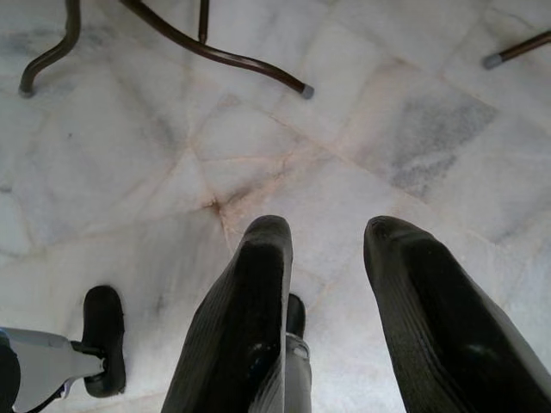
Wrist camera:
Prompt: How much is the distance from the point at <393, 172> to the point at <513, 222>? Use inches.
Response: 9.5 in.

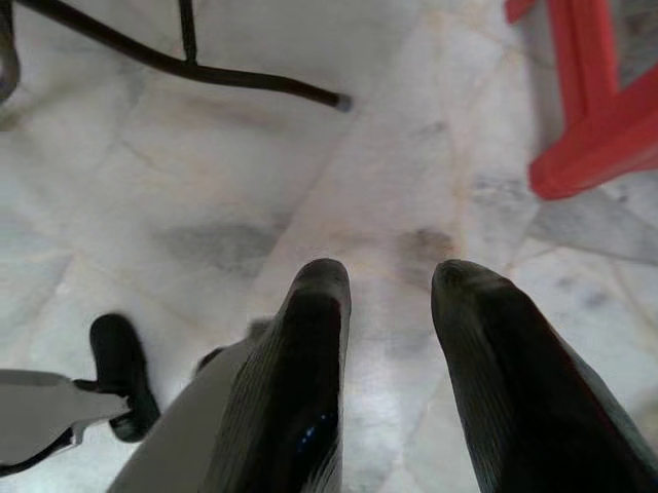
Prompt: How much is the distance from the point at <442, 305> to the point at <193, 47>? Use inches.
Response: 22.1 in.

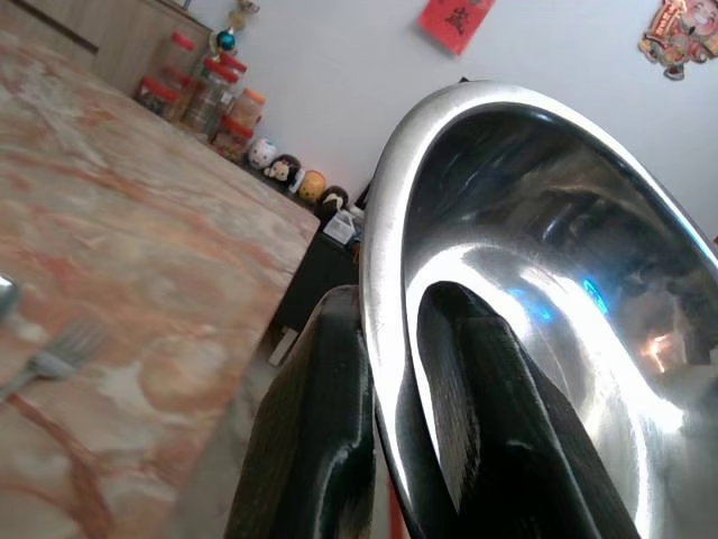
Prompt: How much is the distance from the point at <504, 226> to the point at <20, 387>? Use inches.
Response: 11.1 in.

